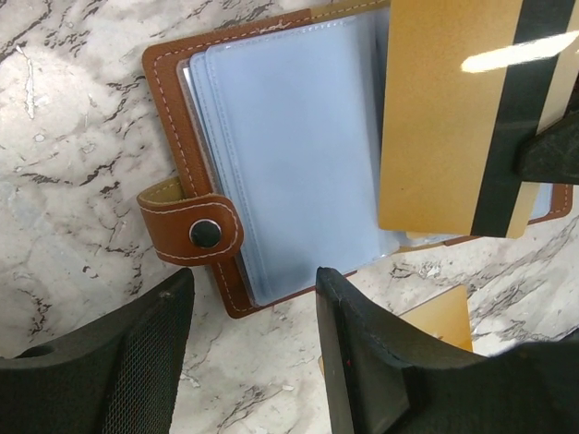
Query: Side offset from my fingertips to the wallet seen at <266, 85>?
Result: About 0.005 metres to the right, I think.
Query: Along the approach vector, what's the offset from the TCP to the wallet seen at <266, 85>?
Result: 0.036 metres forward.
